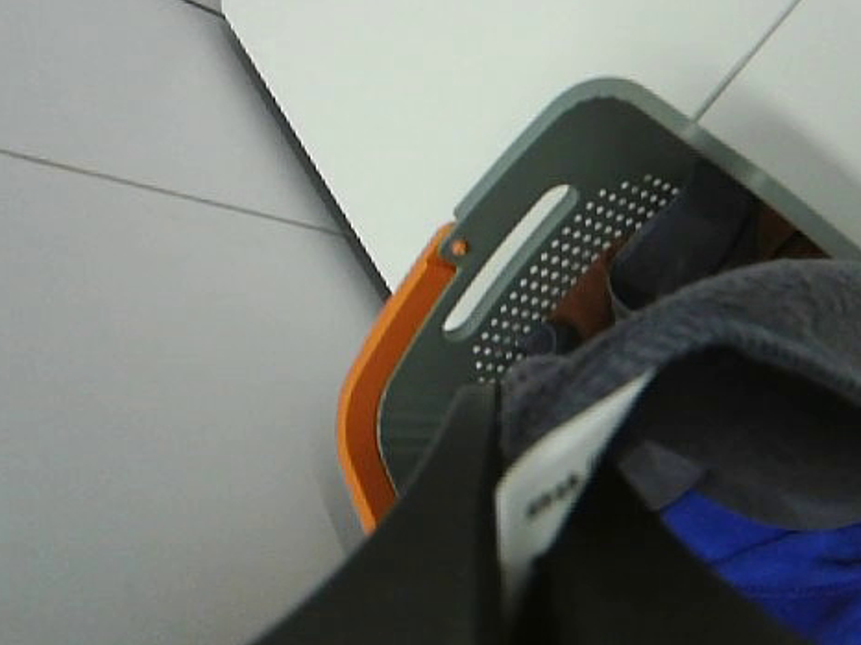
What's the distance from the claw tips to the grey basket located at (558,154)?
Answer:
35.2 centimetres
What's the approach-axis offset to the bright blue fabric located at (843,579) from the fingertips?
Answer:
23.5 centimetres
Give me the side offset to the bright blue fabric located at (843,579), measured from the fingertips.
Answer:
15.9 centimetres right
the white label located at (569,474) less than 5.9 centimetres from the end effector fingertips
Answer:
Yes
